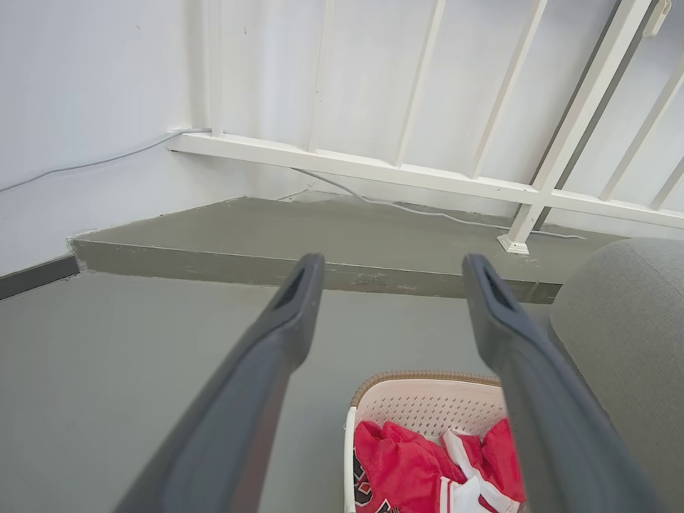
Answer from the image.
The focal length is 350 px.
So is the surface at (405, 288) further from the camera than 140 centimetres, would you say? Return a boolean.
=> false
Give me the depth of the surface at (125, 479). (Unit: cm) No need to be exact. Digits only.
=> 45
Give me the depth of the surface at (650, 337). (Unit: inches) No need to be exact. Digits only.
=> 17
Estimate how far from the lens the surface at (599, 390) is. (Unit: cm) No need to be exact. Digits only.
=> 51
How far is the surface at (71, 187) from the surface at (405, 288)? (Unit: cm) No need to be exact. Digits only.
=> 65
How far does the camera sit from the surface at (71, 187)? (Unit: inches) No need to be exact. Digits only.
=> 24
